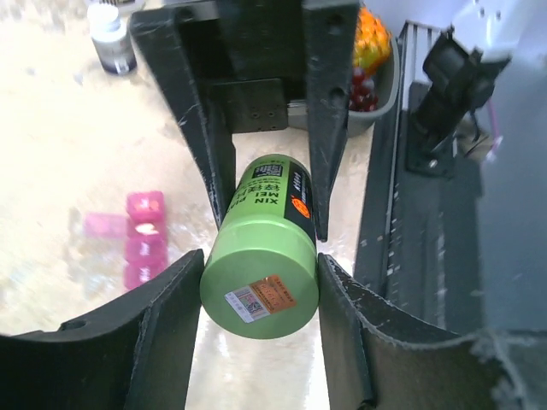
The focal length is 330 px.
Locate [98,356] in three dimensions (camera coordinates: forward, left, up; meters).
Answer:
(0.058, 0.032, -0.026)

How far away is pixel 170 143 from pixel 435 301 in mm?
387

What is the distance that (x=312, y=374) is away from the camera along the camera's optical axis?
326 millimetres

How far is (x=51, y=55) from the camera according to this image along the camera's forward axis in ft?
1.695

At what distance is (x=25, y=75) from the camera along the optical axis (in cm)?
48.8

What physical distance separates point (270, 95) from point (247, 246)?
0.336 feet

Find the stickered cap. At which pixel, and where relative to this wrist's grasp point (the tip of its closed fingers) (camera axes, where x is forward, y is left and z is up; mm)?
[261, 295], offset (-15, -1, -11)

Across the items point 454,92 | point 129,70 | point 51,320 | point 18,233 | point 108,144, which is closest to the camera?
point 51,320

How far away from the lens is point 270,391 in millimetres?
314

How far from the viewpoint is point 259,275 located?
12.9cm

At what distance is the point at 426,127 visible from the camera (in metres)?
0.495

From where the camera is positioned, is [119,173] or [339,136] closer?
[339,136]

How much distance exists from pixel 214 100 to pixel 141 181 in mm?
270

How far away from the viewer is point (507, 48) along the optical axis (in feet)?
1.214

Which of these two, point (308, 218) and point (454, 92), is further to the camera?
point (454, 92)

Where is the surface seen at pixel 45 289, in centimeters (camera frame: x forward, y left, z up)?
(33.8, 23.9, -8.4)

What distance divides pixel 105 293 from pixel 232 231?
27.2 cm

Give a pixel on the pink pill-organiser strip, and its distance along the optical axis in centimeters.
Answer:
(144, 239), 35.5 centimeters

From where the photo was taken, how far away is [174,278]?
0.110m
